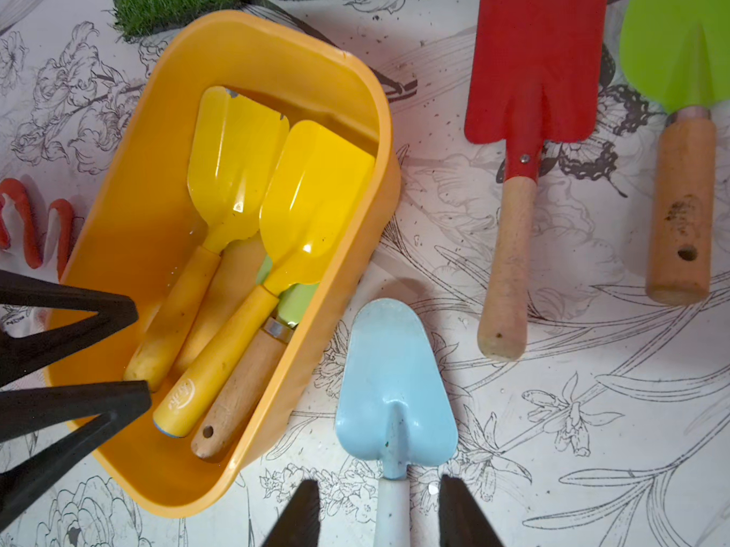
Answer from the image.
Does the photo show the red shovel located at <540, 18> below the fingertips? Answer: no
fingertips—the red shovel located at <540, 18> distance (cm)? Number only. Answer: 23.4
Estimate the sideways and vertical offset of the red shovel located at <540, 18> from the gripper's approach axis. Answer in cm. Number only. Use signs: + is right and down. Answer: [8.6, -12.6]
